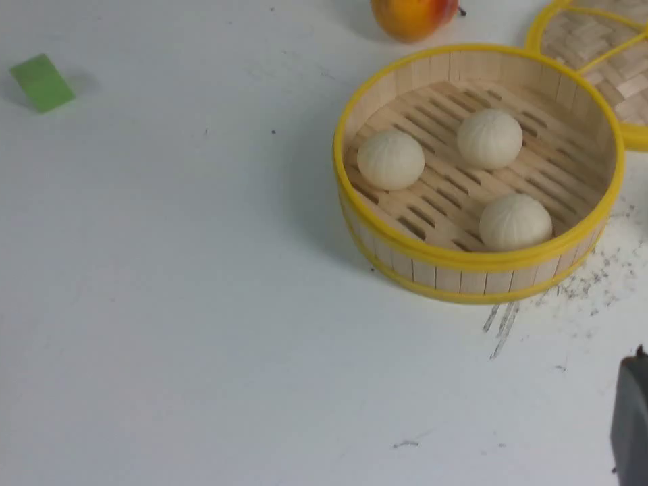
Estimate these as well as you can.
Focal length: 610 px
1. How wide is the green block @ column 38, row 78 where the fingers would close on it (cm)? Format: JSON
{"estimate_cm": 3.7}
